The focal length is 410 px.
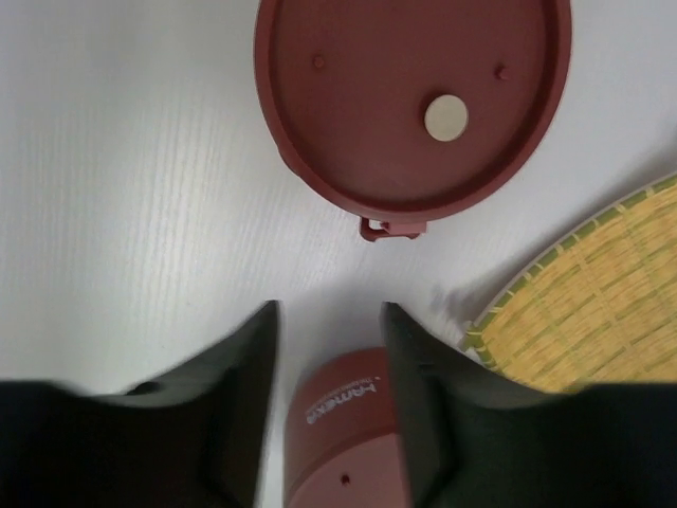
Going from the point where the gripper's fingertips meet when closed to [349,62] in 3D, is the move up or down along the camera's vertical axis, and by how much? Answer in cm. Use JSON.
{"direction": "up", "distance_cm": 10.8}

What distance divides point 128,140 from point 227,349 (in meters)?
0.197

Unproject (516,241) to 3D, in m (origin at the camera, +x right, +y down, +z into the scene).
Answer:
(0.129, -0.012, 0.300)

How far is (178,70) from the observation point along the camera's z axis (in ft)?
0.759

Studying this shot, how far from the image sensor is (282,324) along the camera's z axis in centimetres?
30.0

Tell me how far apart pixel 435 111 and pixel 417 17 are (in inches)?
1.64

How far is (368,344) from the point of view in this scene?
316mm

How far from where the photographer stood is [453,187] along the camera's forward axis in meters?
0.214

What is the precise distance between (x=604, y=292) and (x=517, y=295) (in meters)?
0.079

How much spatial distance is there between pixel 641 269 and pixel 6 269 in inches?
17.72

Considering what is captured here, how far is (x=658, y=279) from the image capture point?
0.323 meters

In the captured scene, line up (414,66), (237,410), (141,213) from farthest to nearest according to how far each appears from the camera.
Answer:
(141,213), (414,66), (237,410)

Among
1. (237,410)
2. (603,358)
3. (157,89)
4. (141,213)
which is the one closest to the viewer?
(237,410)

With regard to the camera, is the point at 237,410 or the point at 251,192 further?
the point at 251,192

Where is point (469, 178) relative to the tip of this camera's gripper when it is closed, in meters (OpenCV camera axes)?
(0.069, -0.060, 0.063)

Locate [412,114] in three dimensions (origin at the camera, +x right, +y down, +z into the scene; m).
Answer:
(0.035, -0.069, 0.199)

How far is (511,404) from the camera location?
0.048 metres

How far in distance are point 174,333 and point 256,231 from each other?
0.097 metres

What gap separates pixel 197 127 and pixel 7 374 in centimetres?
22.2

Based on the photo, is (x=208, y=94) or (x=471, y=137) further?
(x=208, y=94)

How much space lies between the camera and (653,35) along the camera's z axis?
258 millimetres

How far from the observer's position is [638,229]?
300mm

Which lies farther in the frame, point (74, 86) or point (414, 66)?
point (74, 86)

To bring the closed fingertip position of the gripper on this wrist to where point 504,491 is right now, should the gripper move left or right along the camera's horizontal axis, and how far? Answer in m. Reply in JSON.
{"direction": "right", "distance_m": 0.023}

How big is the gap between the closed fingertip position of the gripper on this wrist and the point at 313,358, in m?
0.175

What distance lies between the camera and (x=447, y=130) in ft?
0.647

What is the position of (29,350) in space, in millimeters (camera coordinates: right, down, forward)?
(-215, 64, 282)
